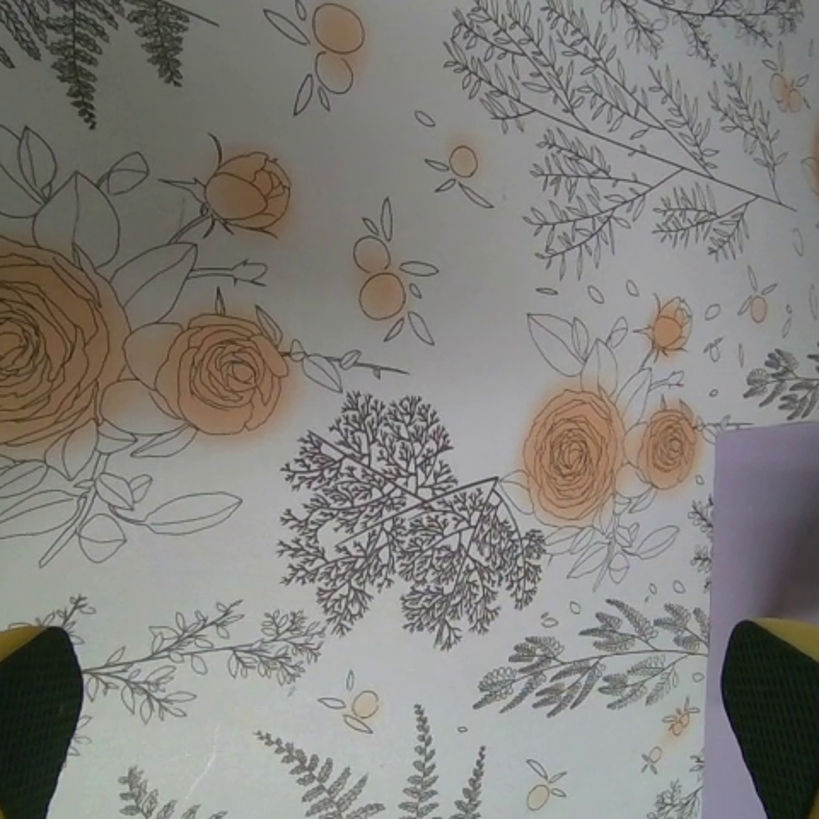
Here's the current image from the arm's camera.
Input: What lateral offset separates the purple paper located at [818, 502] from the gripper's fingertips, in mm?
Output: The arm's lateral step to align the jaws with the purple paper located at [818, 502] is 169 mm right.
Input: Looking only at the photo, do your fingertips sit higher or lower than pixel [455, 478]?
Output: In the photo, the fingertips appear lower than pixel [455, 478].
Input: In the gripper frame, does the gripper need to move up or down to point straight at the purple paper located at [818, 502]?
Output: For pointing at the purple paper located at [818, 502], the required vertical shift in the gripper's frame is down.
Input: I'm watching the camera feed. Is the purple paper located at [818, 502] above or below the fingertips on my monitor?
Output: The purple paper located at [818, 502] appears above the fingertips in the 2D image.
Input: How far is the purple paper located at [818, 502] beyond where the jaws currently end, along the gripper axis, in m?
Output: The along-axis distance from the fingertips to the purple paper located at [818, 502] works out to 0.150 m.
